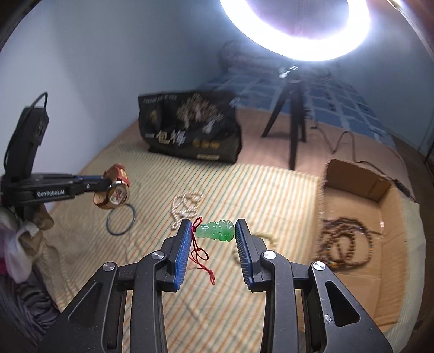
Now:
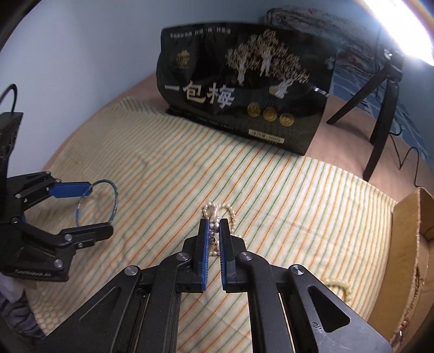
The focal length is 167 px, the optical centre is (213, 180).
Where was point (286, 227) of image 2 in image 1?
[220, 205]
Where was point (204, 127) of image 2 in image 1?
[172, 157]
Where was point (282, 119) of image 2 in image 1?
[212, 145]
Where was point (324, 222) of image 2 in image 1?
[247, 199]
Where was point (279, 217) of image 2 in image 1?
[215, 200]
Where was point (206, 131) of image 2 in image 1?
[173, 160]
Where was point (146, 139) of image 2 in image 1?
[138, 169]
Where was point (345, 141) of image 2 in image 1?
[274, 146]
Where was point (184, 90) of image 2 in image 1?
[157, 136]
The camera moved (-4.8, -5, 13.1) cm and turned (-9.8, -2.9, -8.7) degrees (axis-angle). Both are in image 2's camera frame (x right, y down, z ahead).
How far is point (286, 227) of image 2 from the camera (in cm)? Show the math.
In image 1: (220, 205)
Lens distortion: too large to triangulate
Depth by eye ~ 14.8 cm
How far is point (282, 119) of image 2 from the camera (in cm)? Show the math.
In image 1: (212, 145)
Lens distortion: too large to triangulate
Depth by eye ~ 16.7 cm
